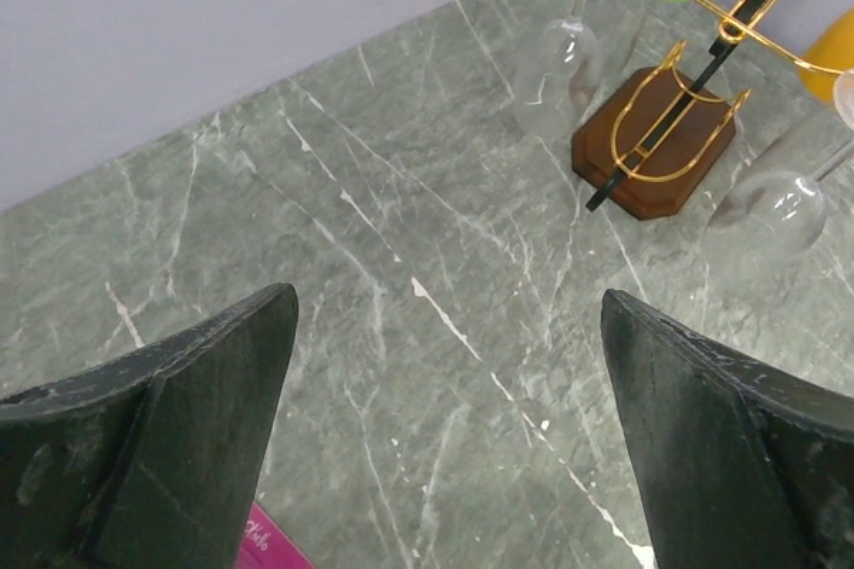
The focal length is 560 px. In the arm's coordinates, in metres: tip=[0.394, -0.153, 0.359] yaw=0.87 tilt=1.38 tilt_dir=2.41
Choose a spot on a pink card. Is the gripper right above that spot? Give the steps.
Pink card: pixel (266, 548)
Going straight down, the gripper lands at: (412, 460)
Gap right in the image ≈ -0.105 m
Gap up in the image ≈ -0.064 m
Image right, in the arm's axes = (cos(yaw), sin(yaw)) = (cos(0.87), sin(0.87)) = (0.645, 0.764)
Image up, in the arm's axes = (-sin(yaw), cos(yaw)) = (-0.764, 0.645)
Move = gap right × image right + gap up × image up = -0.105 × (0.645, 0.764) + (-0.064) × (-0.764, 0.645) = (-0.019, -0.121) m
Target = tip + move = (0.394, -0.153) + (-0.019, -0.121) = (0.375, -0.274) m
Length of the move = √((-0.019)² + (-0.121)²) = 0.122 m
Lined up (within 0.02 m)? 0.122 ≥ 0.02, so no
